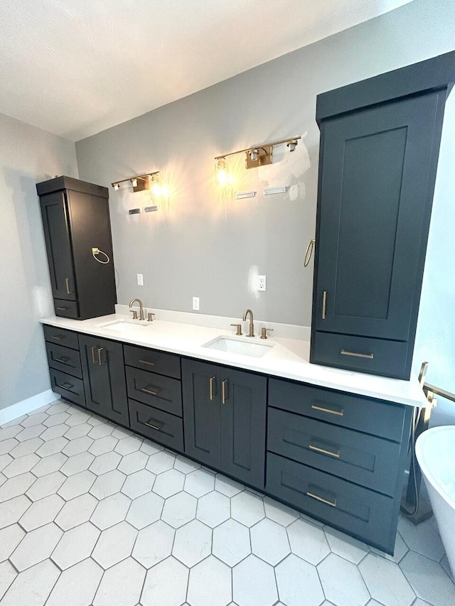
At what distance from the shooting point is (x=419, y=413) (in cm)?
138

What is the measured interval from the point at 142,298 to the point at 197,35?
1955 mm

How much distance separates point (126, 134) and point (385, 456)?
2992 millimetres

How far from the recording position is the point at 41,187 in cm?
235

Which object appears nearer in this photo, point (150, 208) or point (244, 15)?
point (244, 15)

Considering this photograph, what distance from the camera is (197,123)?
194cm

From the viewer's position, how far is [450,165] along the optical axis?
50.2 inches

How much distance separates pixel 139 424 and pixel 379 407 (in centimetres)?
165

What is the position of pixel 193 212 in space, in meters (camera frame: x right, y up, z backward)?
(-0.28, 0.74, -2.07)

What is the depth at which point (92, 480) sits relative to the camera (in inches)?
65.1

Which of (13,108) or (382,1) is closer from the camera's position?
(382,1)

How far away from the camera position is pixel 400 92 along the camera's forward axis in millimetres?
995

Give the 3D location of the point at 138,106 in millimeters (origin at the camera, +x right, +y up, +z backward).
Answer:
(-733, 1619, -2078)

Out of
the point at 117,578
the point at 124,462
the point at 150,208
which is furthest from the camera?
the point at 150,208

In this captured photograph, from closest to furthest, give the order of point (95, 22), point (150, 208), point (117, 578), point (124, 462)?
point (117, 578) < point (95, 22) < point (124, 462) < point (150, 208)

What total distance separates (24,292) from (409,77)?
3.04 metres

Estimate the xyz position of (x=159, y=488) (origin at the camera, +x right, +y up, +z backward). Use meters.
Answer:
(-0.43, -1.16, -1.59)

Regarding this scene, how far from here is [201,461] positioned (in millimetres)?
1666

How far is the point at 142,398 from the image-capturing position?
6.15ft

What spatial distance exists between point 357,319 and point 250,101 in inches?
63.2

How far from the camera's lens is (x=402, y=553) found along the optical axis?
1226 mm

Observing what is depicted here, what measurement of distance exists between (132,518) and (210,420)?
651mm
